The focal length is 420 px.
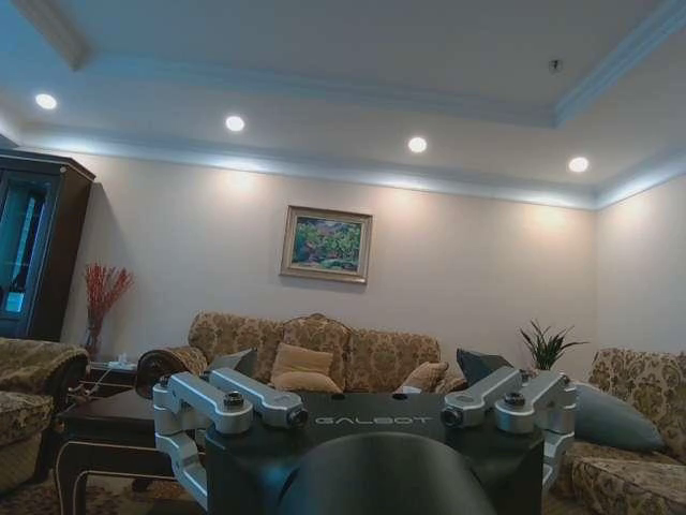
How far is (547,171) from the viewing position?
3900 mm

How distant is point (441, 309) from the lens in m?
3.885

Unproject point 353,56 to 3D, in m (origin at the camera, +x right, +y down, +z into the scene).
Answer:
(0.092, -1.344, 2.718)

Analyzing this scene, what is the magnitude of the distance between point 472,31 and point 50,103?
3362mm

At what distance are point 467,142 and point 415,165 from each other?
0.657 metres

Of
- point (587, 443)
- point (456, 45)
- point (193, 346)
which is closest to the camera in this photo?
point (587, 443)

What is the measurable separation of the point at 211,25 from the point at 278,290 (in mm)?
2132

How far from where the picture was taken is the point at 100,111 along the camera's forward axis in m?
3.557

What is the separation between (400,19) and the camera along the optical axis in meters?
2.355

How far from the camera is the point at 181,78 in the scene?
9.706ft

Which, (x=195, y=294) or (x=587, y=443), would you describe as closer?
(x=587, y=443)

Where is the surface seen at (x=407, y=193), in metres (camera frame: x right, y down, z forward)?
(0.662, -0.669, 4.063)

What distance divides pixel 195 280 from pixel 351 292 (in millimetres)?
1401

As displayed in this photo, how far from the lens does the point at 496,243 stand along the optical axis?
4037 mm

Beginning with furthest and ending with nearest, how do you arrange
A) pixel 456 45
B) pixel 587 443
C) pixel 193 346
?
pixel 193 346 → pixel 456 45 → pixel 587 443

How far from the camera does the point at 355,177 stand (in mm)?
4036

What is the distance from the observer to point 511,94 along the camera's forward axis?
9.753 feet

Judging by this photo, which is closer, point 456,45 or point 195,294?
point 456,45

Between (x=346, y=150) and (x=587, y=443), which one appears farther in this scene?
(x=346, y=150)

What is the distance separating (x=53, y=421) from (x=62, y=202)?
2093 mm

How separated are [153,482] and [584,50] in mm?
3410

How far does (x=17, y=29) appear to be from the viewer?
2.596m

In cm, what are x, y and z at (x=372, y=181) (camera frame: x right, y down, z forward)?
(32.1, -77.9, 404.6)
